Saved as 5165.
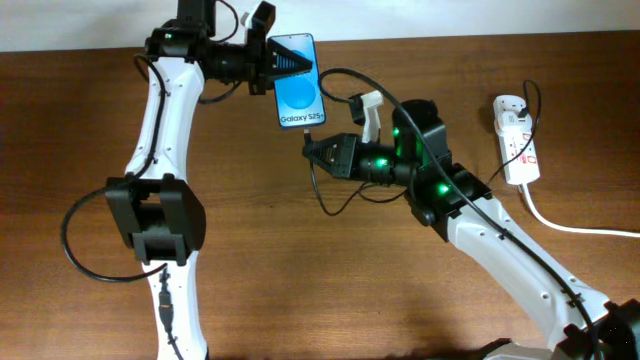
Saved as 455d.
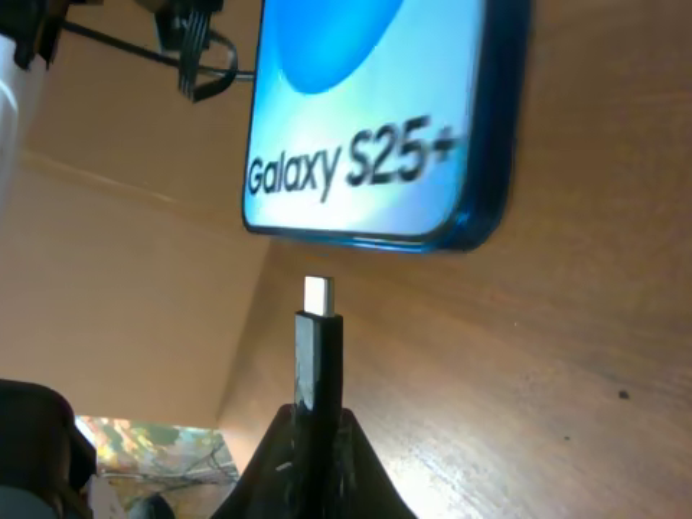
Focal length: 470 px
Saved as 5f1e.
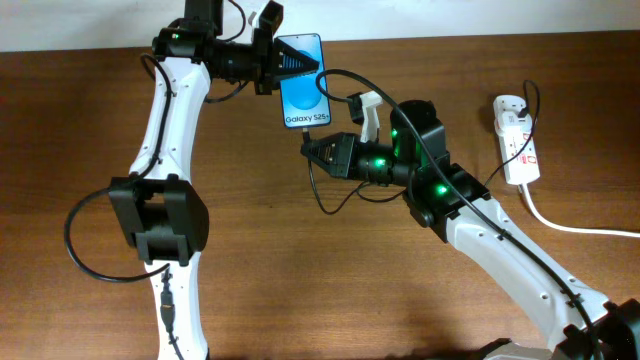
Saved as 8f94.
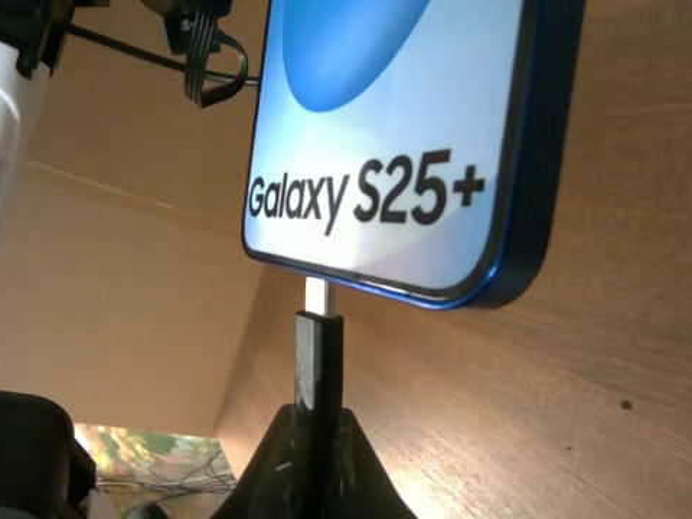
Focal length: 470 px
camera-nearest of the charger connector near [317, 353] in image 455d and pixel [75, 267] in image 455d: The charger connector near [317, 353] in image 455d.
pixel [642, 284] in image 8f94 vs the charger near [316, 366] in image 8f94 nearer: The charger near [316, 366] in image 8f94.
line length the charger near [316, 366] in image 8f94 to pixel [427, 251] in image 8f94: 3cm.
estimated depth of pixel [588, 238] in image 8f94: 35cm.
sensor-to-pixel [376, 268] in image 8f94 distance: 7cm.
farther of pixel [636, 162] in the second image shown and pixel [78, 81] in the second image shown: Pixel [78, 81] in the second image shown.
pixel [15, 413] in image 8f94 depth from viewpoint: 25cm.
